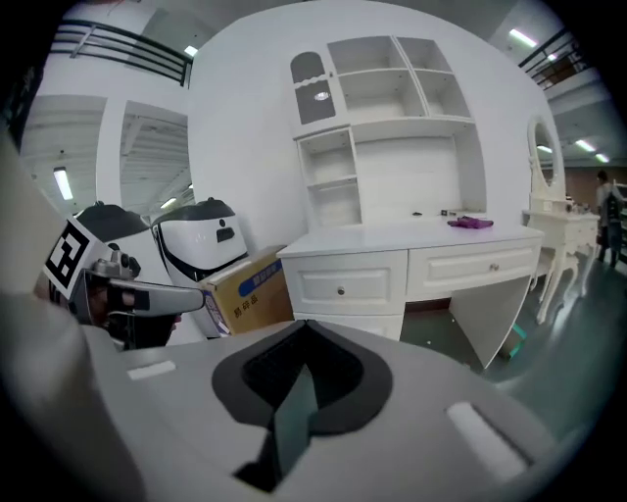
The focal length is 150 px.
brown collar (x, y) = brown collar not visible
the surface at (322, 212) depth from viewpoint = 960 mm
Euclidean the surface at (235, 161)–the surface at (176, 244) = 805 mm
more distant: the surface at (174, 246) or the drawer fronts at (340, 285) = the surface at (174, 246)
